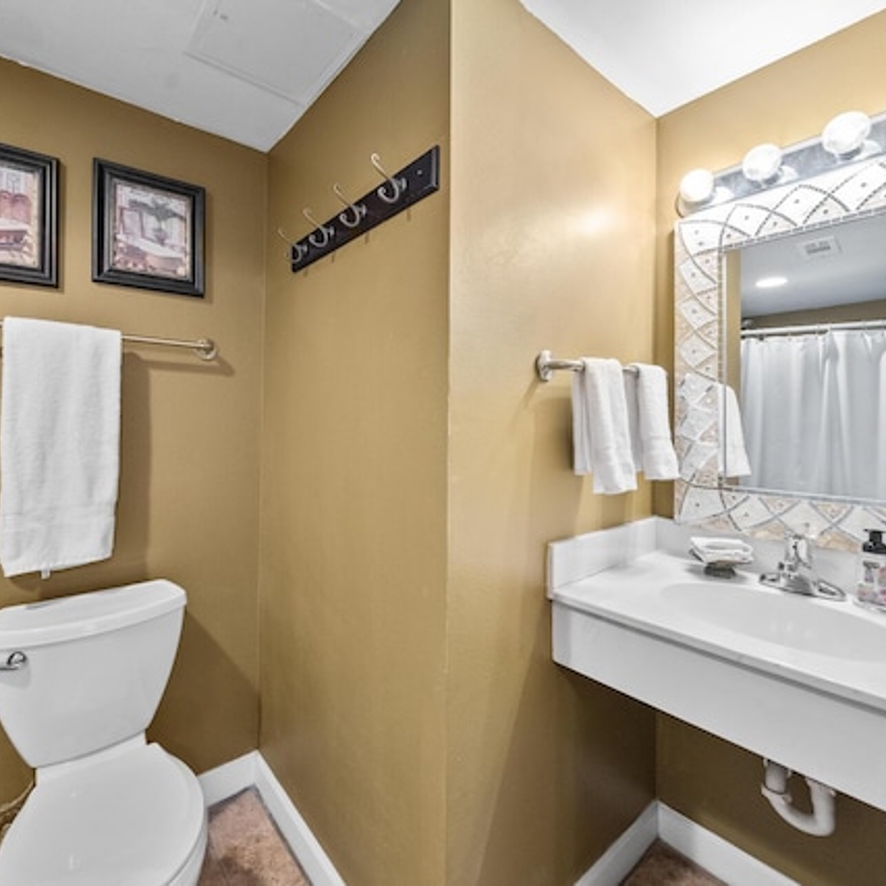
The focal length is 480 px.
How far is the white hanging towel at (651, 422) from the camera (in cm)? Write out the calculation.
Opposite edges: (643, 363), (659, 481)
Actual size ≈ 30.9 cm
Size in pixels = √((659 − 643)² + (481 − 363)²) = 119 px
Distance = focal length × actual size ÷ size in pixels = 480 × 30.9 ÷ 119 = 124.6 cm
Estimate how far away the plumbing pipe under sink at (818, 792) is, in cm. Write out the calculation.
Opposite edges: (761, 784), (836, 819)
Actual size ≈ 18.7 cm
Size in pixels = √((836 − 761)² + (819 − 784)²) = 83 px
Distance = focal length × actual size ÷ size in pixels = 480 × 18.7 ÷ 83 = 108.1 cm
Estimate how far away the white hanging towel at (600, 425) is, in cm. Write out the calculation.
Opposite edges: (591, 357), (609, 494)
Actual size ≈ 33.0 cm
Size in pixels = √((609 − 591)² + (494 − 357)²) = 138 px
Distance = focal length × actual size ÷ size in pixels = 480 × 33.0 ÷ 138 = 114.8 cm
